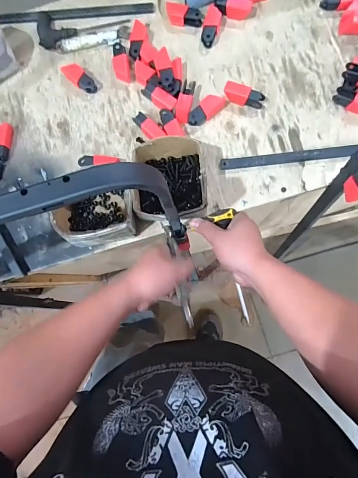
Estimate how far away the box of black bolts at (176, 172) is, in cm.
62.3
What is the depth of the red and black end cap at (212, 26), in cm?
69.4
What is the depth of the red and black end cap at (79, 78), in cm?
69.9
